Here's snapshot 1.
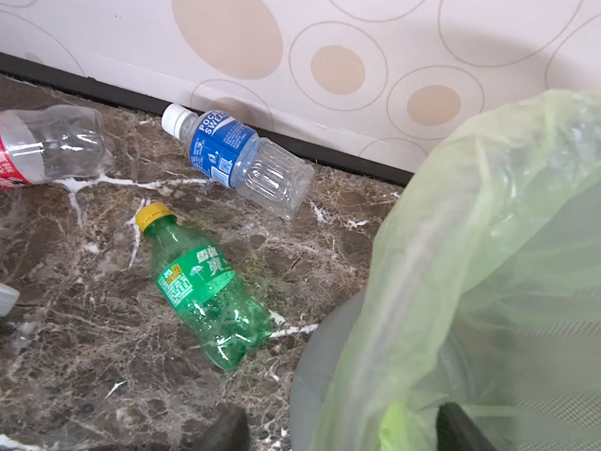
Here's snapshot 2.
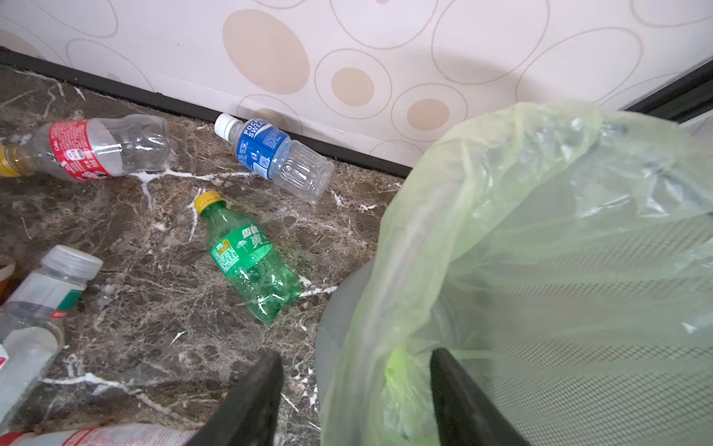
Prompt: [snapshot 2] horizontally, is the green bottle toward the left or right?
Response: left

